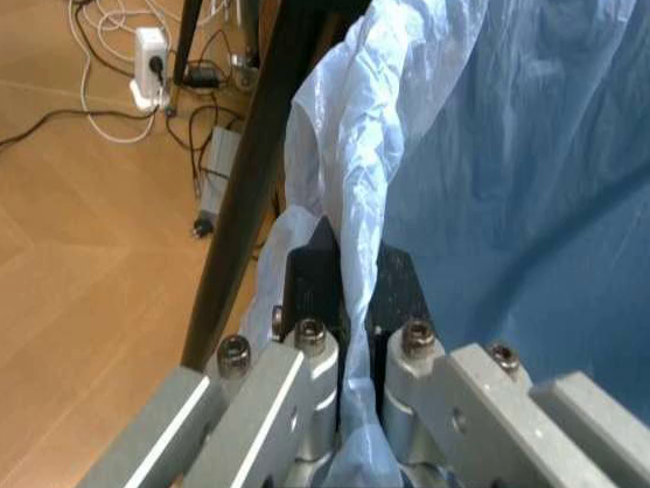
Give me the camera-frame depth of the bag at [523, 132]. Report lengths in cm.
18.3 cm
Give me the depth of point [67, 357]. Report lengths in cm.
72.3 cm
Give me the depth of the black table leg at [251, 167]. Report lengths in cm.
34.2 cm
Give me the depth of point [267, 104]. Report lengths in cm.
31.2 cm
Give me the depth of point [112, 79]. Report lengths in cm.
108.9 cm
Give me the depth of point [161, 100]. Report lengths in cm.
109.9 cm
